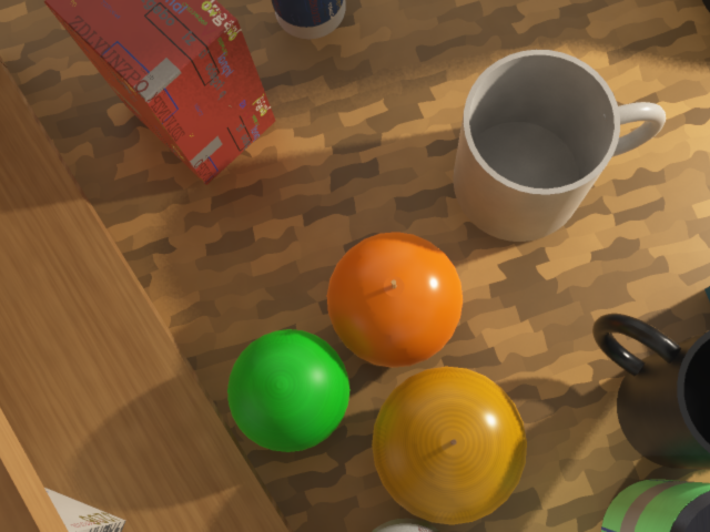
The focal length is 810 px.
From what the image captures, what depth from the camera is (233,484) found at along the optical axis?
0.454m

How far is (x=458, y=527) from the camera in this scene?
1.492 feet

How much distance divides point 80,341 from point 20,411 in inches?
2.02

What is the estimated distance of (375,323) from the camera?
41.9 cm

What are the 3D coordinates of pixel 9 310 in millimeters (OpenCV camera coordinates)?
(-206, 27, 486)

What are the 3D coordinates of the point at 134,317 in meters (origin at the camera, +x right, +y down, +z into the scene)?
(-0.130, 0.031, 0.481)

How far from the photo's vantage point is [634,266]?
48.3cm

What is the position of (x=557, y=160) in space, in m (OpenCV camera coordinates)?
(0.126, -0.066, 0.498)

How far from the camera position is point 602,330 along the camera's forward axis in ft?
1.351

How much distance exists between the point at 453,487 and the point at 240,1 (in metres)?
0.345

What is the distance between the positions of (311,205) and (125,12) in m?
0.160

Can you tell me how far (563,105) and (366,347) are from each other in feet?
0.597

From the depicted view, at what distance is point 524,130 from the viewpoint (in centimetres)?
50.4

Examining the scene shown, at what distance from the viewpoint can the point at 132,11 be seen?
403mm

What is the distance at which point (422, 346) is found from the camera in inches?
16.77

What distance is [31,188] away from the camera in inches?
19.83

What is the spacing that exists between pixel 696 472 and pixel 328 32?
35.2 centimetres
